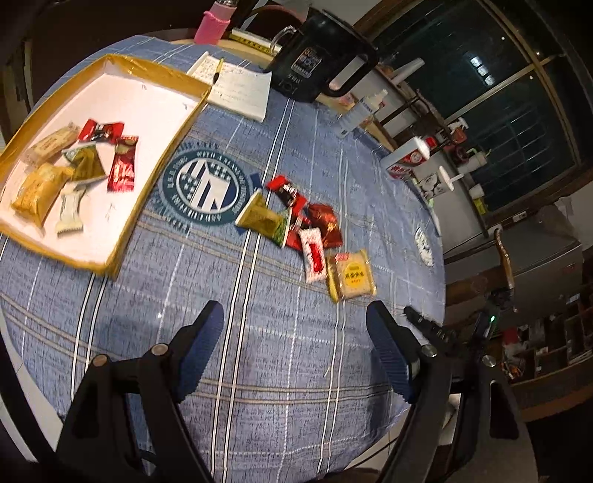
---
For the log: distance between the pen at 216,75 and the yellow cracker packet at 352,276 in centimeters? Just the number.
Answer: 45.1
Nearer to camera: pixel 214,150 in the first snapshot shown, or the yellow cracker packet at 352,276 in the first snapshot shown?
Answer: pixel 214,150 in the first snapshot shown
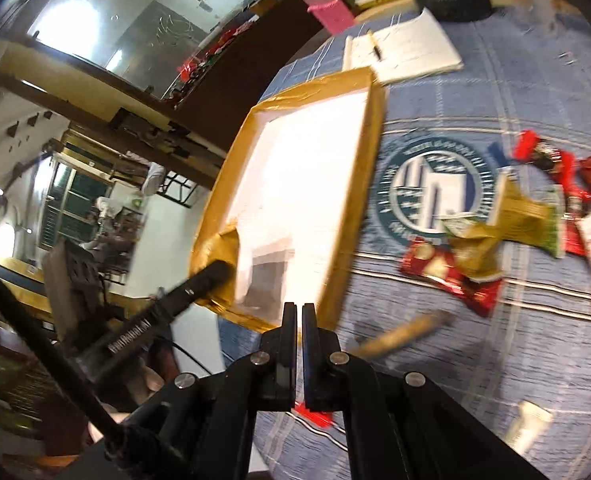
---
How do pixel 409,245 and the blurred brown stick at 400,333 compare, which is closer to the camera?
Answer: blurred brown stick at 400,333
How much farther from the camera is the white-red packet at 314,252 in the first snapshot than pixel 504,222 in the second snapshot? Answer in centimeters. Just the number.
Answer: 18.2
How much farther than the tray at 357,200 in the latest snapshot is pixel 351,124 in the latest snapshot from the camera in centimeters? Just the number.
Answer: 6.4
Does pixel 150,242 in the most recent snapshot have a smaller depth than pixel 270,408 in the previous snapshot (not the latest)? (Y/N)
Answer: N.
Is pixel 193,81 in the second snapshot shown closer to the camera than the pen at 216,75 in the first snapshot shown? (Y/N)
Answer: N.
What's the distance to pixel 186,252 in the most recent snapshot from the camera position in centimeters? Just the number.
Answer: 217.4
